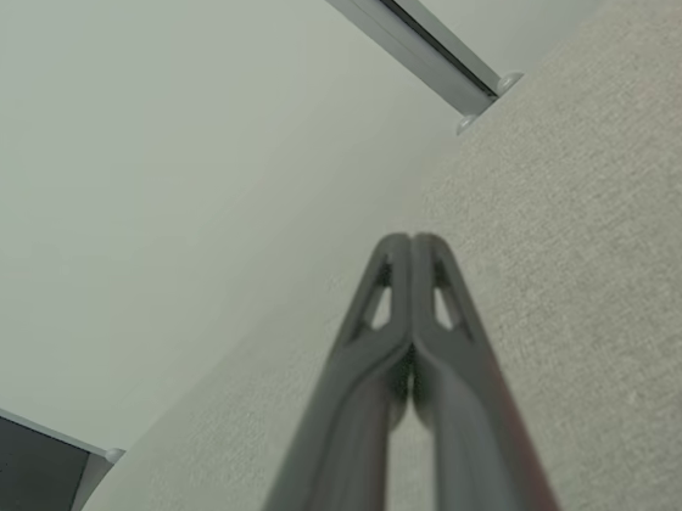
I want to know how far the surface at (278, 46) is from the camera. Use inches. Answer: 27.1 in.
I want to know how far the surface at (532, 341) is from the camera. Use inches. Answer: 9.2 in.
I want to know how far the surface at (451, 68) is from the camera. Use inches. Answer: 27.1 in.
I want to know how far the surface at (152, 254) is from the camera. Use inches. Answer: 34.7 in.
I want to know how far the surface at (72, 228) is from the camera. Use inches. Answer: 34.0 in.
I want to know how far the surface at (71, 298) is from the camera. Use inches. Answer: 37.0 in.
